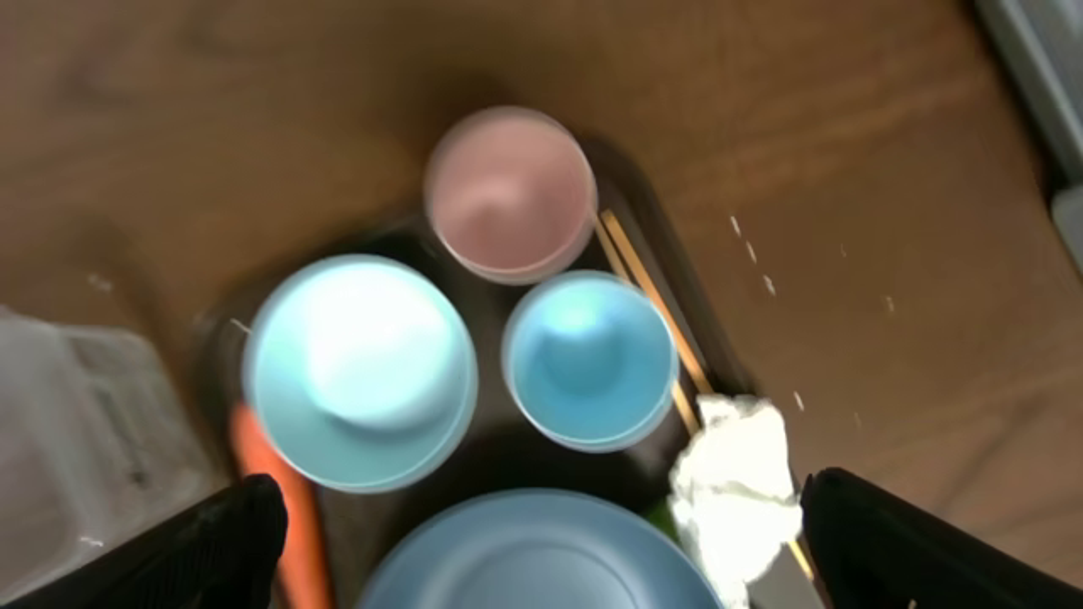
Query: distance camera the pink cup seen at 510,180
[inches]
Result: roughly 10.4 in
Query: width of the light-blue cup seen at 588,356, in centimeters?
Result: roughly 7.5 cm
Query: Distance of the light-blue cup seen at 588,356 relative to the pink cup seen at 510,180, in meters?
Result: roughly 0.099 m
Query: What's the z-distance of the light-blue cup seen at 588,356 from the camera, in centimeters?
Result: roughly 29.1 cm
